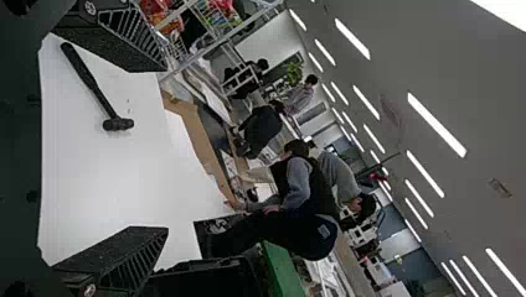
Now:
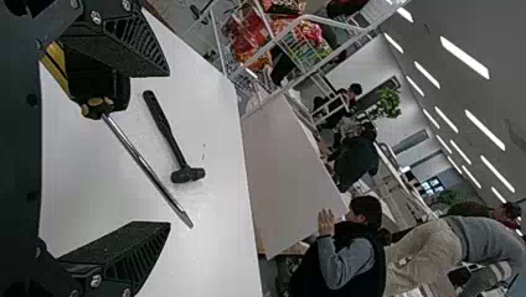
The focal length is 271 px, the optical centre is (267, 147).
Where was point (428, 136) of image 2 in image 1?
[326, 109]
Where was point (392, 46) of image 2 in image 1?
[297, 22]
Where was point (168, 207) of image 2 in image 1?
[104, 149]
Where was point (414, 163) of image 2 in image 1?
[315, 133]
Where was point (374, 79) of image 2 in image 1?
[280, 54]
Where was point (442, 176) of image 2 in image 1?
[336, 143]
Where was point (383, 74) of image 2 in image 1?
[289, 50]
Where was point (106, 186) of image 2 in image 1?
[44, 127]
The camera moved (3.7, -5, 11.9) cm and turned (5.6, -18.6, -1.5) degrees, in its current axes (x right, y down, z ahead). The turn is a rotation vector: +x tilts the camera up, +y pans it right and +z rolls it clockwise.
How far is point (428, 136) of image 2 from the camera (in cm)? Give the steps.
Same point in image 1: (326, 109)
Lens distortion: small
With the camera's turn undone = (326, 109) rotated by (-5.6, 18.6, 1.5) degrees = (429, 136)
Disparity in x = 429 − 428 = 1 px, too small to triangulate
Estimated depth ≈ 711.4 cm
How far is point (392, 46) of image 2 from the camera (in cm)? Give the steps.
Same point in image 1: (297, 22)
Lens distortion: small
With the camera's turn undone = (297, 22) rotated by (-5.6, 18.6, 1.5) degrees = (393, 45)
Disparity in x = 393 − 392 = 1 px, too small to triangulate
Estimated depth ≈ 648.0 cm
